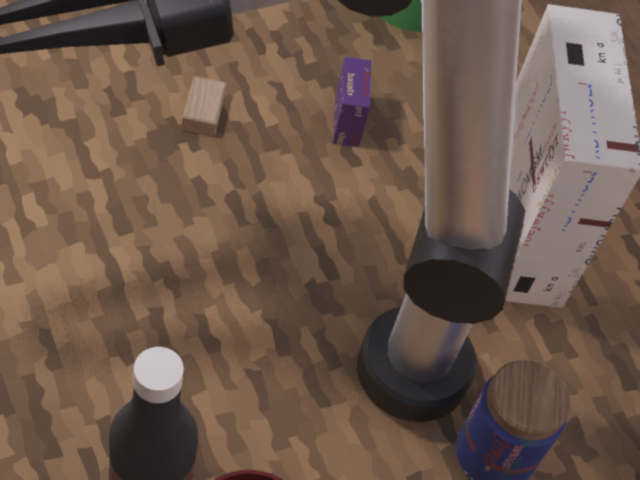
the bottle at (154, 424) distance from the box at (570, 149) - 15 inches
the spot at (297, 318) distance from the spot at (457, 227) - 10 inches
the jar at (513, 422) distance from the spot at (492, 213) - 7 inches
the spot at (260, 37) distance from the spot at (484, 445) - 20 inches
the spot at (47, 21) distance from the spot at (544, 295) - 22 inches
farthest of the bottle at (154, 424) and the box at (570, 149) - the box
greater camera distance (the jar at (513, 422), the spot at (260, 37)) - the spot at (260, 37)
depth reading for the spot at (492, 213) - 31 inches
